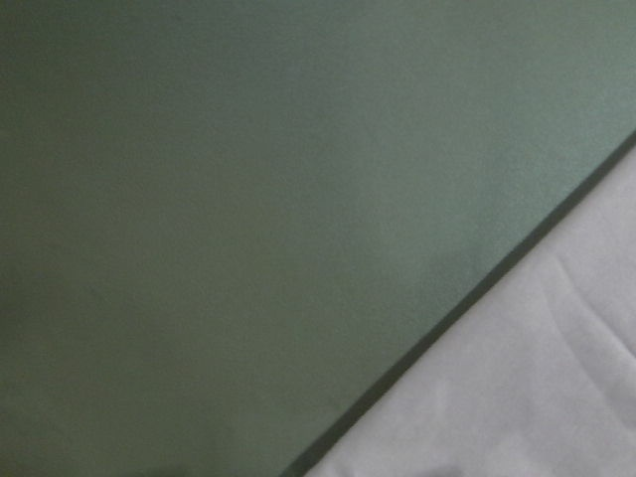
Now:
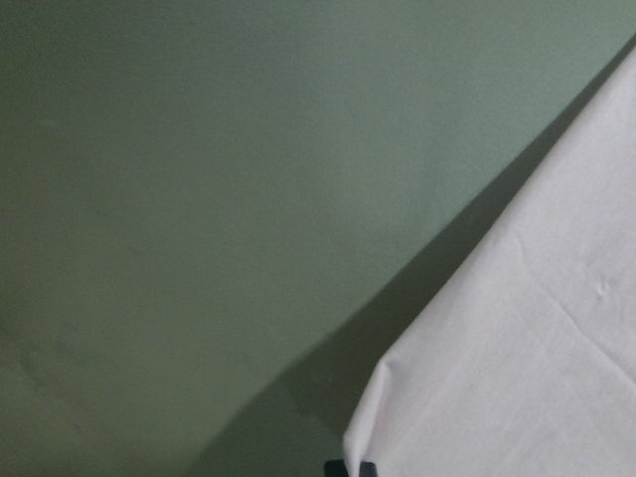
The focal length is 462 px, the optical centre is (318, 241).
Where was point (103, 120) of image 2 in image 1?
[65, 133]
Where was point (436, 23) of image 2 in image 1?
[474, 26]
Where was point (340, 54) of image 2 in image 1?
[357, 60]
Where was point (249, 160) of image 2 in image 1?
[243, 186]
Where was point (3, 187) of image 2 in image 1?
out of view
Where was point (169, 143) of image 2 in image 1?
[144, 163]
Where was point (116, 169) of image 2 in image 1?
[78, 193]
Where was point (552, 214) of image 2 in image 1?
[610, 261]
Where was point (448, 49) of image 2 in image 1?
[488, 58]
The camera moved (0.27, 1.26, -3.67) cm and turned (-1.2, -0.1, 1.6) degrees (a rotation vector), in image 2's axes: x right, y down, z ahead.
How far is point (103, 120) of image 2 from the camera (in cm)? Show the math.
Match in image 1: (65, 133)
Lens distortion: small
Corrected for the turn = (65, 133) rotated by (1.2, 0.1, -1.6) degrees = (62, 130)
Disparity in x = 62 - 103 = -41 px
Pixels from centre = 62 - 318 = -256 px
Depth = (focal length * move right - pixels from centre * move ahead) / disparity = (462 * 0.27 - (-256) * (-3.67)) / (-41) = (124.74 - 939.52) / (-41) = -814.78 / (-41) = 19.9 cm
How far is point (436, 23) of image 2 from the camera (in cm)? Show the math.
Match in image 1: (474, 26)
Lens distortion: small
Corrected for the turn = (474, 26) rotated by (1.2, 0.1, -1.6) degrees = (470, 10)
Disparity in x = 470 - 436 = 34 px
Pixels from centre = 470 - 318 = 152 px
Depth = (focal length * move right - pixels from centre * move ahead) / disparity = (462 * 0.27 - 152 * (-3.67)) / 34 = (124.74 - (-557.84)) / 34 = 682.58 / 34 = 20.1 cm
